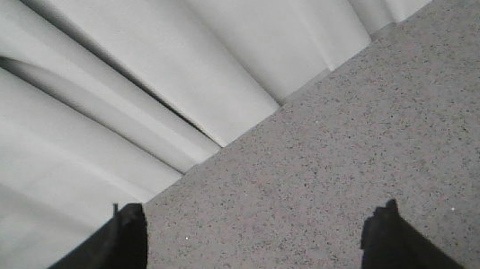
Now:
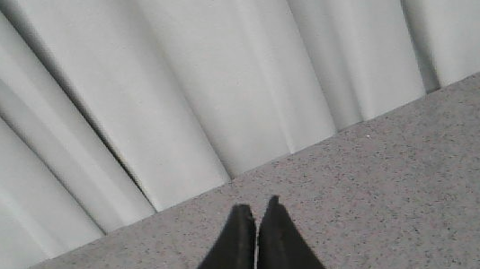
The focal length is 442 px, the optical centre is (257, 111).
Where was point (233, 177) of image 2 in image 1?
[282, 104]
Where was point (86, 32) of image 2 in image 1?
[125, 17]
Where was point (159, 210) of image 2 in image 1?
[224, 145]
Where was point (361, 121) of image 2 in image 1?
[393, 23]
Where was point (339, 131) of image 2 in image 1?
[373, 39]
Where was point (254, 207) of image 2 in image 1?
[309, 130]
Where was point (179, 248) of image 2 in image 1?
[252, 178]
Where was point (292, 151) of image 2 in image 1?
[331, 68]
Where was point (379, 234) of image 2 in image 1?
[430, 138]
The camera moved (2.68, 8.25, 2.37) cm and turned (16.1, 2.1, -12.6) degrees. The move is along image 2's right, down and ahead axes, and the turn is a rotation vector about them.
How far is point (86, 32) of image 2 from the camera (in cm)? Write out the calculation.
Same point in image 1: (125, 17)
Lens distortion: small
Without the rotation = (125, 17) rotated by (-16.1, -2.1, 12.6) degrees = (121, 114)
Parallax in y = 114 - 32 = 82 px
Pixels from centre = 114 - 111 = 3 px
Depth = (focal length * move down - pixels from centre * move ahead) / parallax = (442 * 8.25 - 3 * 2.37) / 82 = (3646.5 - 7.11) / 82 = 3639.39 / 82 = 44.4 cm
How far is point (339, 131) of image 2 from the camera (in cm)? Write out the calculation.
Same point in image 1: (373, 39)
Lens distortion: small
Without the rotation = (373, 39) rotated by (-16.1, -2.1, 12.6) degrees = (355, 188)
Parallax in y = 188 - 131 = 57 px
Pixels from centre = 188 - 111 = 77 px
Depth = (focal length * move down - pixels from centre * move ahead) / parallax = (442 * 8.25 - 77 * 2.37) / 57 = (3646.5 - 182.49) / 57 = 3464.01 / 57 = 60.8 cm
